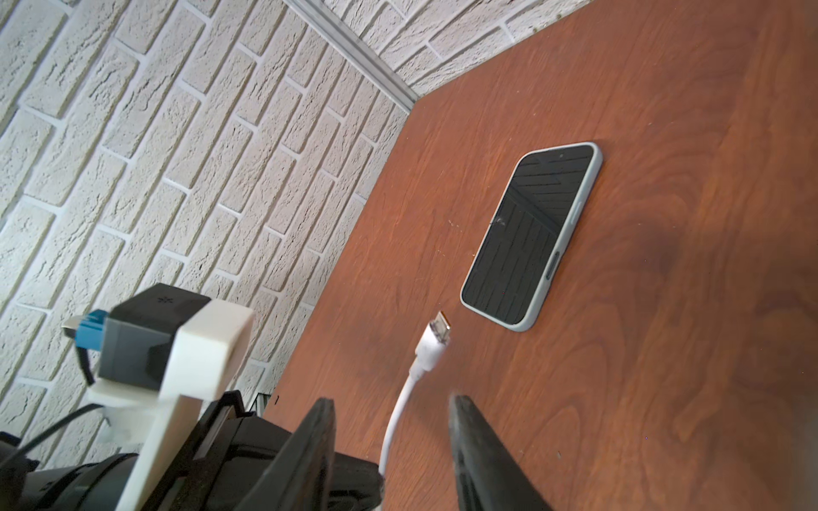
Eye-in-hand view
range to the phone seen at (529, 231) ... 0.24 m.
